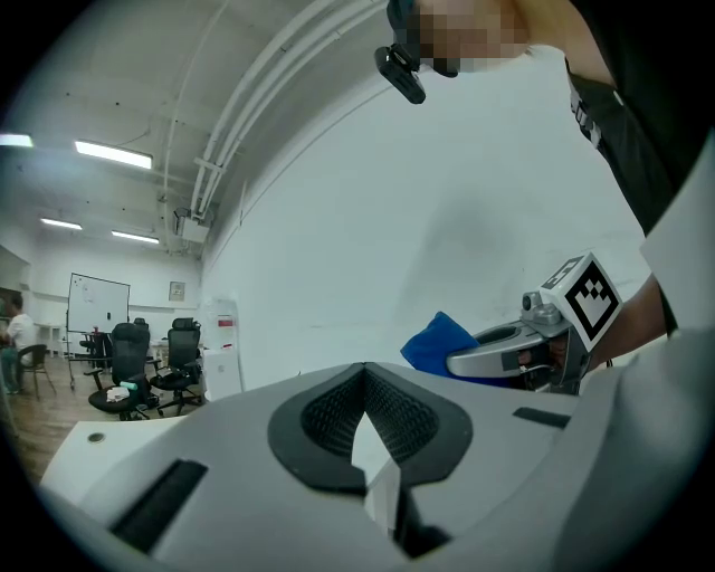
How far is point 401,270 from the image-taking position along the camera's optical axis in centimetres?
45.6

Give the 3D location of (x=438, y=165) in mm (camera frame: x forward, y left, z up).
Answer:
(415, -236, 354)

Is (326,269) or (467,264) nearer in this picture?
(467,264)

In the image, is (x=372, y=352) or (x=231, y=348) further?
(x=231, y=348)

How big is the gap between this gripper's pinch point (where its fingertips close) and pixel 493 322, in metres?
0.35

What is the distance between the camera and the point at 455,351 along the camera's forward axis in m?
0.16

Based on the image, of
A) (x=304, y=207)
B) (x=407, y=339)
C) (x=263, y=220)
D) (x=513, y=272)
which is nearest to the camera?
(x=513, y=272)

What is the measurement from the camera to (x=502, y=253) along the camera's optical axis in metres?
0.31

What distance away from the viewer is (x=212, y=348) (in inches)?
43.96

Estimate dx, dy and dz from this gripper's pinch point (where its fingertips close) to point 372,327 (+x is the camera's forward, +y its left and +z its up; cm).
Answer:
(37.8, -3.1, -7.6)

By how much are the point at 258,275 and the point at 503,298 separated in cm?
124.9

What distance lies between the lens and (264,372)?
2.964ft

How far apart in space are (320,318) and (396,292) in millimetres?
323

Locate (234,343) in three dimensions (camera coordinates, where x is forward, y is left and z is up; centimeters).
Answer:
(124.2, 110.1, -52.2)

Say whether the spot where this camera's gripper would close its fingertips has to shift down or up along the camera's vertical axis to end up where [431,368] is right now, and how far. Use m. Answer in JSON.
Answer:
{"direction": "down", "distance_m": 0.035}

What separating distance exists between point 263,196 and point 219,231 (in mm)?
1977

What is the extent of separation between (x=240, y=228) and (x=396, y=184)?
1.70 meters

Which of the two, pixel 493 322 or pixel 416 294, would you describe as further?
pixel 416 294

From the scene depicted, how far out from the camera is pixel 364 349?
49.5 cm

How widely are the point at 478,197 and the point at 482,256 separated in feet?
0.52

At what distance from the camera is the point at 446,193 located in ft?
1.31

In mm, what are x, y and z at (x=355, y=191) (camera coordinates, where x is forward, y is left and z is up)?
(595, 13, 354)

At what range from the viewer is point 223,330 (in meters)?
1.19

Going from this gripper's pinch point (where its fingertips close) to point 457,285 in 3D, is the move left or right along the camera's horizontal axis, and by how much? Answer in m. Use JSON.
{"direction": "right", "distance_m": 0.225}

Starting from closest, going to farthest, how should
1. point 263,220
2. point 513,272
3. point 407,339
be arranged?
point 513,272 < point 407,339 < point 263,220

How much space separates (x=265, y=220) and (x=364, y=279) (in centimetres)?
101.0

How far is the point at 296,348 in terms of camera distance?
2.315 ft
